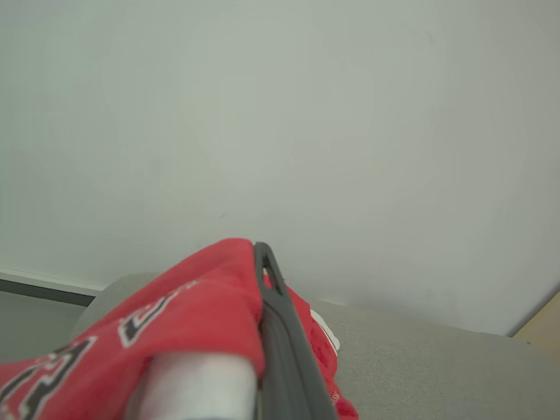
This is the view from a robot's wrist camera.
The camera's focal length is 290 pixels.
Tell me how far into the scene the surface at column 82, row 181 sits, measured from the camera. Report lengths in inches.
Approximately 22 in
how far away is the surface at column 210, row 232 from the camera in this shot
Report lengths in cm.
Approximately 65 cm
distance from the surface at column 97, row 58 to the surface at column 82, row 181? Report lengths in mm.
Approximately 237 mm
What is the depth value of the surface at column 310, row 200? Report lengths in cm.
Approximately 66 cm
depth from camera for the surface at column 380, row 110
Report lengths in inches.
Approximately 24 in
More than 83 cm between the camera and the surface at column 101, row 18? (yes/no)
No
